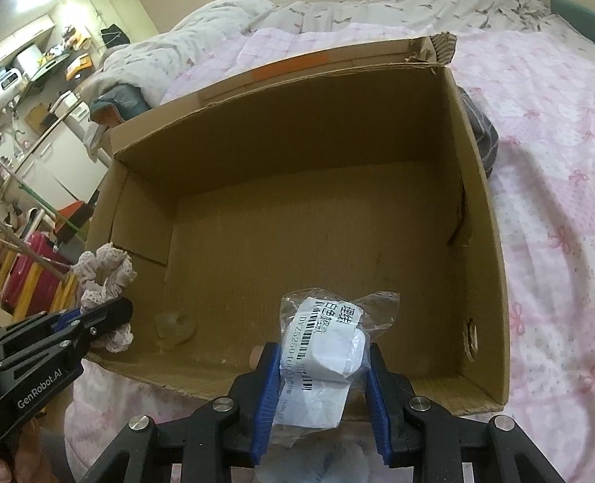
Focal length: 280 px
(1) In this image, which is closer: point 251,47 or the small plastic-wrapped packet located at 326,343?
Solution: the small plastic-wrapped packet located at 326,343
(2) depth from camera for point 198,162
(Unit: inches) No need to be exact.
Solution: The camera is 10 in from point 198,162.
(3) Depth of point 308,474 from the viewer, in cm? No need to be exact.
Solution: 10 cm, roughly.
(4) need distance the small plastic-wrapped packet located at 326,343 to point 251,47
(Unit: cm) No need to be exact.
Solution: roughly 78 cm
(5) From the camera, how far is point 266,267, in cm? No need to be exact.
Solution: Looks like 24 cm.
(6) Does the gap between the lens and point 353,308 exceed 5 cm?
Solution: yep
